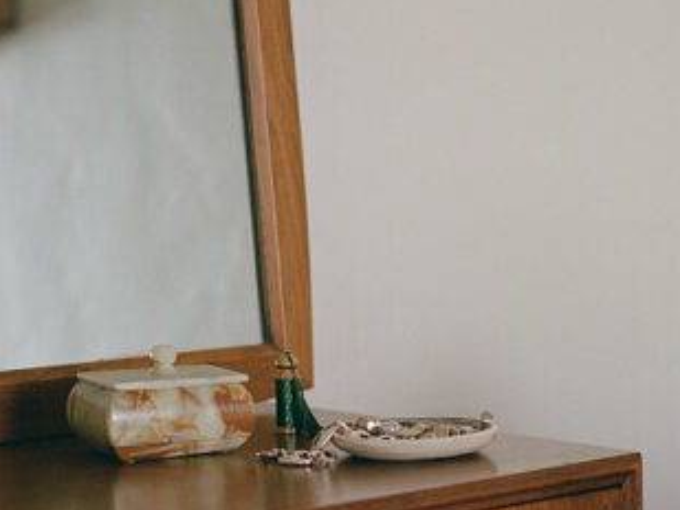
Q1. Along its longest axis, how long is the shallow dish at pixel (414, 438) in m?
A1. 0.15

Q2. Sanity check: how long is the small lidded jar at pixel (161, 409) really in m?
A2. 0.17

